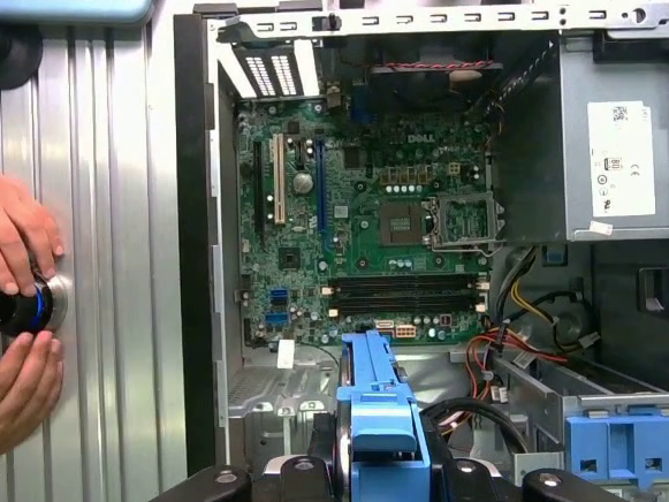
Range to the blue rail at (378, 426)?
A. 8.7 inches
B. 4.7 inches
B

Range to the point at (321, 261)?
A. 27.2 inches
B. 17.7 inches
B

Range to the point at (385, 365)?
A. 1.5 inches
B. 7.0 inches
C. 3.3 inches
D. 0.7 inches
B

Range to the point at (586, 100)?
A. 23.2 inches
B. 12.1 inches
B

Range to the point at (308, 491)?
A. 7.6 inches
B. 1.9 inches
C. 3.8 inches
C

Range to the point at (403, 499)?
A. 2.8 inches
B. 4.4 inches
B

